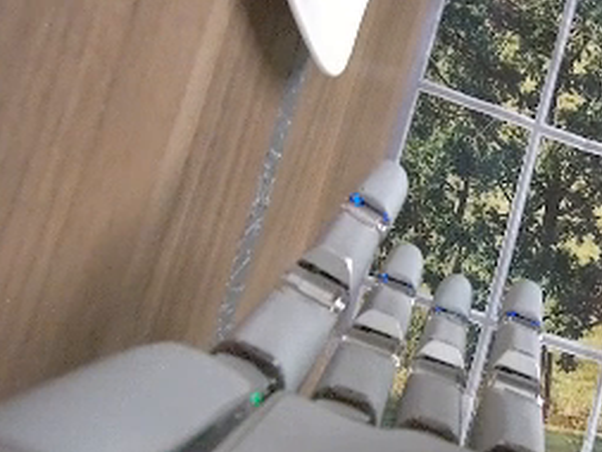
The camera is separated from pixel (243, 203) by 26.5 cm.
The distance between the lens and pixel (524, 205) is 52.5 cm.
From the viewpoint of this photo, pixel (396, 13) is 46.9 cm away.
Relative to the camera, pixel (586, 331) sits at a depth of 48.7 cm.
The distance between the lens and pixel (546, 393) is 48.3 cm.
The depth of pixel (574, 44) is 54.7 cm.
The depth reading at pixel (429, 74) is 57.0 cm.
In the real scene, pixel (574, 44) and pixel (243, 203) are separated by 45.8 cm, point to point.
